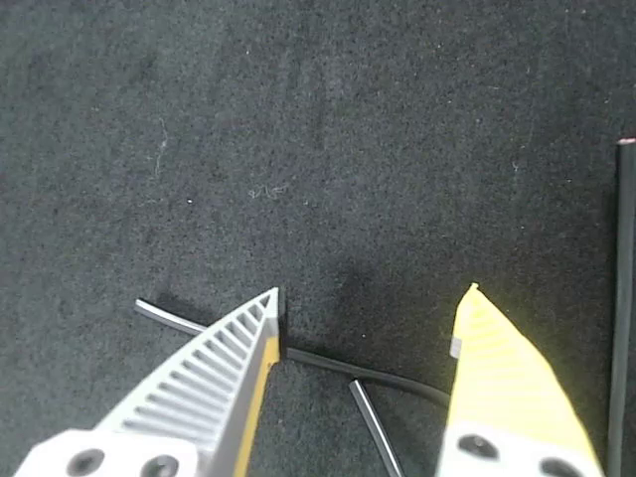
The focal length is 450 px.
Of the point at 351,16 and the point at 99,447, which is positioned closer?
the point at 99,447

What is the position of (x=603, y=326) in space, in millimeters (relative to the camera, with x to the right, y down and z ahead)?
(94, 30, 144)

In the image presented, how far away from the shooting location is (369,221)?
15.0 centimetres

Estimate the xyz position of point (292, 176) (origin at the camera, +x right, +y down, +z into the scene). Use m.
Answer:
(-0.005, -0.019, 0.152)

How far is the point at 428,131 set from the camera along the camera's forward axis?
0.496ft

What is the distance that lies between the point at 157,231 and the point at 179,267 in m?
0.015

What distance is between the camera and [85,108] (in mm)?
157

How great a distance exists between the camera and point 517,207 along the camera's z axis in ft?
0.486

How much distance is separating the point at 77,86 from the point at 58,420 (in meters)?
0.113

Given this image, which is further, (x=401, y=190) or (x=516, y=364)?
(x=401, y=190)

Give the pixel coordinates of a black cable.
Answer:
(328,363)

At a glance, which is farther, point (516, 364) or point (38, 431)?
point (38, 431)

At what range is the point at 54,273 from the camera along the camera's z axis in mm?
153

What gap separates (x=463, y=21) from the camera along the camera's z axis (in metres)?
0.154

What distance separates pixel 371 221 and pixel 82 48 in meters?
0.117

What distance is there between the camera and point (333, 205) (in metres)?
0.150

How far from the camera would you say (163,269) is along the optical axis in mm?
151

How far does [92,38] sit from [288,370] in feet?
0.434
